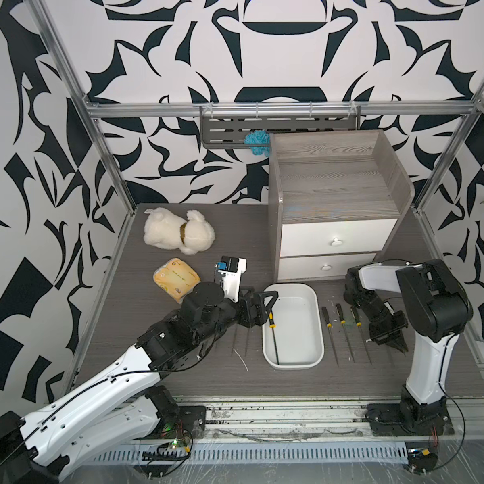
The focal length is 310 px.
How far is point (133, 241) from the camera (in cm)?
110.9
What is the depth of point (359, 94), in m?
0.935
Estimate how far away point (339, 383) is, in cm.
81.6
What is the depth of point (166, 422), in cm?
64.8
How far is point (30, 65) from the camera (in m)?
0.767
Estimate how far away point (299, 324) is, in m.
0.924
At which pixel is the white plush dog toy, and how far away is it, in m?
(163, 229), 0.999 m
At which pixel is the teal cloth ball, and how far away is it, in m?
(259, 141), 0.921 m
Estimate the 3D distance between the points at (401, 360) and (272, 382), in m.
0.368
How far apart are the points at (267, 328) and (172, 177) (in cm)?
67.3
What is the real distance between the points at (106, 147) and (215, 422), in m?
0.913
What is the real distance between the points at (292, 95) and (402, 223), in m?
0.507
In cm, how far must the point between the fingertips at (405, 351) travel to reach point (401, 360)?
4.0
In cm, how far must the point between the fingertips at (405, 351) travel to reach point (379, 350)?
7.0
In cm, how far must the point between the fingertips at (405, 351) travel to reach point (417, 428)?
19.1
